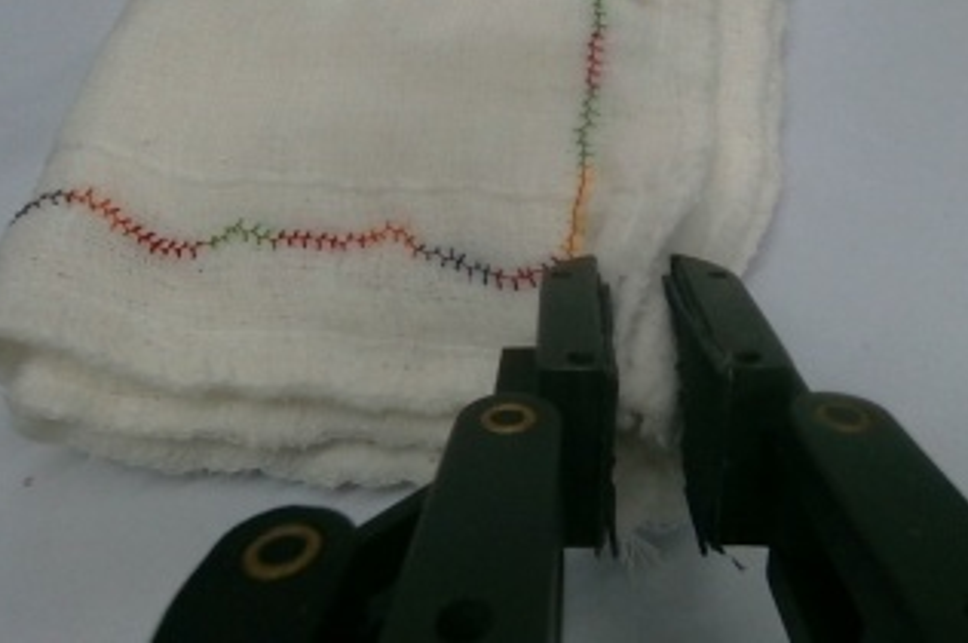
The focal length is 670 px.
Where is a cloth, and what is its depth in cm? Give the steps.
Pixel: (378, 108)
Opposite edges: (67, 117), (758, 242)
Apparent span = √((758 − 67)² + (242 − 117)²) = 702 px
True span ≈ 11.9 cm
Distance = focal length × true span / apparent span = 670 × 11.9 / 702 = 11.4 cm
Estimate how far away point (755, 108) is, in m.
0.125
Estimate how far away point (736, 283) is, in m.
0.091
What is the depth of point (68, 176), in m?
0.101
